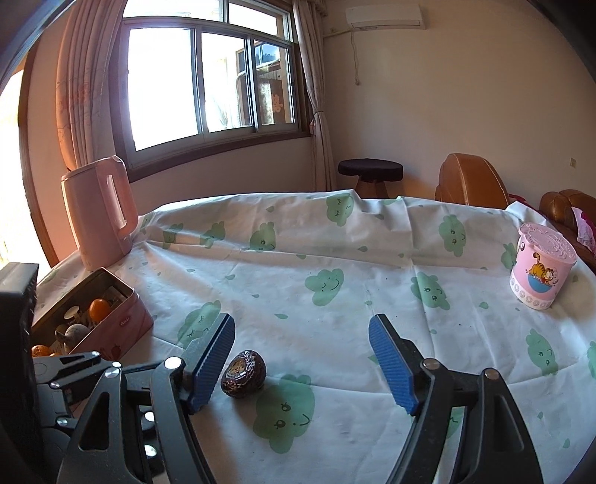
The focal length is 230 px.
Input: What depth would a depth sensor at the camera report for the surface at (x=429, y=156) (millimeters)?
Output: 1846 millimeters.
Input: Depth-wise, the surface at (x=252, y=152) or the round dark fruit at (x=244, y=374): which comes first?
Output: The round dark fruit at (x=244, y=374).
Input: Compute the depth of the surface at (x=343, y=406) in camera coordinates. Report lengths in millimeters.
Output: 141 millimeters.
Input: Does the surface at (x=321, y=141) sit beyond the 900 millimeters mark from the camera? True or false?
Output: True.
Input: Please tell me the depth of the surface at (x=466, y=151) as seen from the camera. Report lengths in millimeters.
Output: 1594 millimeters.
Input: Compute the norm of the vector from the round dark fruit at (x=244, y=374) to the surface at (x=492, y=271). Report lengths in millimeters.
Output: 339 millimeters.
